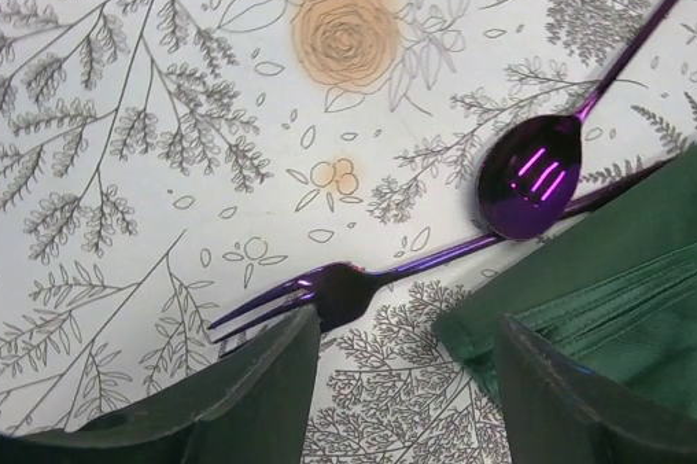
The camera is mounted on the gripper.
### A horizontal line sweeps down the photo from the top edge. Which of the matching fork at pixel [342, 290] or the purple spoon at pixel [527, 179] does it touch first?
the purple spoon

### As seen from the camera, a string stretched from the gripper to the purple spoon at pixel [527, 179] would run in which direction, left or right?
right

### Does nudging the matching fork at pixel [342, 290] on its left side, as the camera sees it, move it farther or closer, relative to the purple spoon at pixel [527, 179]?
closer

